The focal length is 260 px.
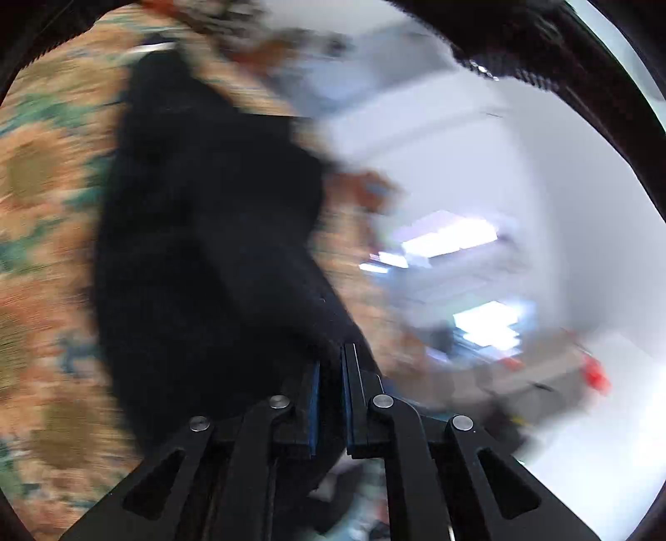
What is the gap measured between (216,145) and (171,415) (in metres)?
0.18

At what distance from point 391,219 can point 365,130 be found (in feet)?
4.65

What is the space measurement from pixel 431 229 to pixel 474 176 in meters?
1.01

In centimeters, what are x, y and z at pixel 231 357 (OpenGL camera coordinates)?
(-5.6, -4.2, -13.7)

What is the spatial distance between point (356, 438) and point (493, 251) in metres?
3.71

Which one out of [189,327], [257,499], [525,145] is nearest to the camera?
[257,499]

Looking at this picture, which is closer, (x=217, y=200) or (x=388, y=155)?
(x=217, y=200)

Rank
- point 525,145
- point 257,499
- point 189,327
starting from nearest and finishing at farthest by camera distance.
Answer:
point 257,499 → point 189,327 → point 525,145

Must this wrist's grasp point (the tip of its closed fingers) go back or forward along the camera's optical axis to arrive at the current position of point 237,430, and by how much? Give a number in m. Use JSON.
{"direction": "back", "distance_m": 0.060}

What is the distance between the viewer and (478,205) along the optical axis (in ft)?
9.60

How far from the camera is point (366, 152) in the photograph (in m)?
3.38

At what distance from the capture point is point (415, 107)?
2893mm

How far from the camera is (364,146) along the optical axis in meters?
3.35

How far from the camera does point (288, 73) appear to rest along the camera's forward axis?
2294mm

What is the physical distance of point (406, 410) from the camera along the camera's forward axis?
0.244 feet

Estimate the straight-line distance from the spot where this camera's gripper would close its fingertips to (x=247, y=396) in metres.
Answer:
0.06

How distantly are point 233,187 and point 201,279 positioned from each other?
6.8 centimetres

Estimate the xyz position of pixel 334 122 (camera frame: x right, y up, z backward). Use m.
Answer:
(0.099, 2.508, -3.408)

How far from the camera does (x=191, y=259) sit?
0.14 m

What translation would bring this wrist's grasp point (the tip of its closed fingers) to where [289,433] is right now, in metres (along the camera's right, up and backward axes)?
(-0.012, -0.012, 0.060)

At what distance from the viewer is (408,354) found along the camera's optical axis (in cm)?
235.4

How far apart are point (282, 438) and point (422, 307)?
12.606 ft

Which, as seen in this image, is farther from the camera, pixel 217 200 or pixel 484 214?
pixel 484 214

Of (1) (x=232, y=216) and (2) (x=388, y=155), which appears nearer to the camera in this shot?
(1) (x=232, y=216)

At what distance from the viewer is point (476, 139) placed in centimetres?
265.2

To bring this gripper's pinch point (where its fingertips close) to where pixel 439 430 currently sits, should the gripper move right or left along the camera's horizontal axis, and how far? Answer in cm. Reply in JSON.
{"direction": "right", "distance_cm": 3.6}

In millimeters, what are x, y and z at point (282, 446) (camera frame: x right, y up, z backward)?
(-14, -50, -67)
